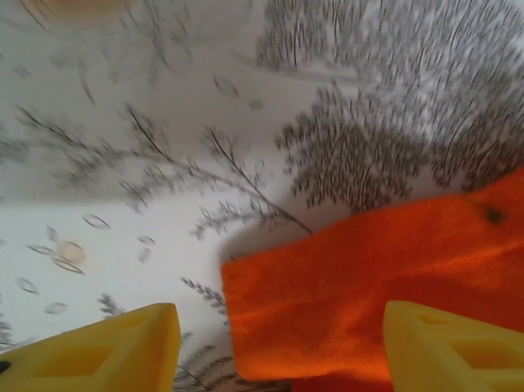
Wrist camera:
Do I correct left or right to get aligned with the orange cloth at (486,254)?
Right.
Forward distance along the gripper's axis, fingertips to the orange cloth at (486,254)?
24 millimetres.
